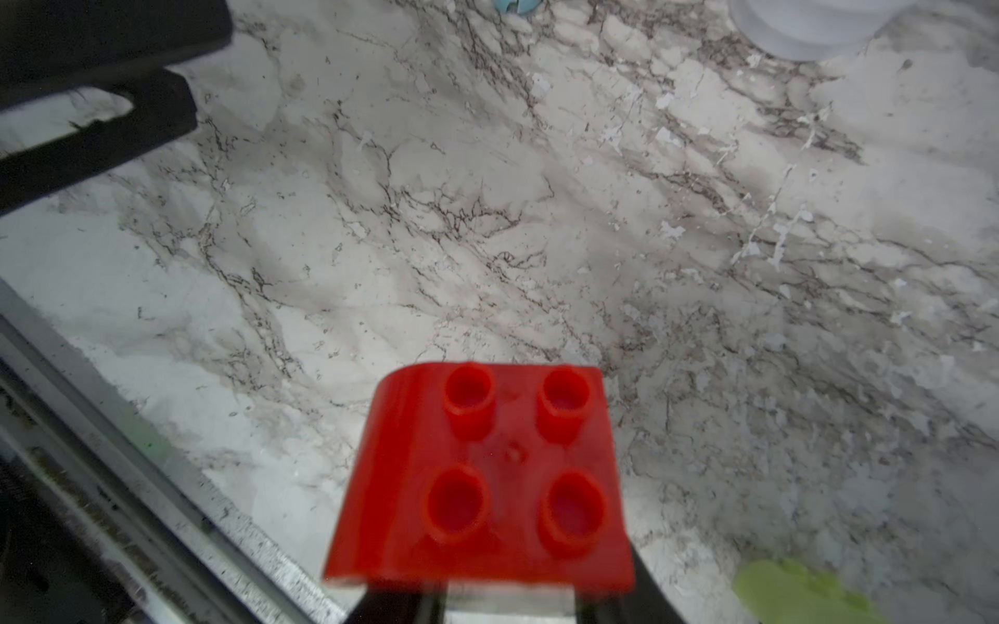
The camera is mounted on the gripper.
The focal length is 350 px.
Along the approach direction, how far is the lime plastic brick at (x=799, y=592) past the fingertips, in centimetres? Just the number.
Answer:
2.6
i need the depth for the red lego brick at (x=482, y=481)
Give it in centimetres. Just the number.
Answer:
5.6
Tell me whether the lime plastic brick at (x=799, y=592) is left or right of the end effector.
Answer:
right
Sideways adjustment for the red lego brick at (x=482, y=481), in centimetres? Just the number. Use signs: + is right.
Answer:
-0.4
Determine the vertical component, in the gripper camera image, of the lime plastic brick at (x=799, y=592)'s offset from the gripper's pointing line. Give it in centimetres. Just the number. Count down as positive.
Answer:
+8.9
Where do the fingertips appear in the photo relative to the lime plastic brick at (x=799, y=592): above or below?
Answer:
above
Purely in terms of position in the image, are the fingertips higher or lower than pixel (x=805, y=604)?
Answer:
higher
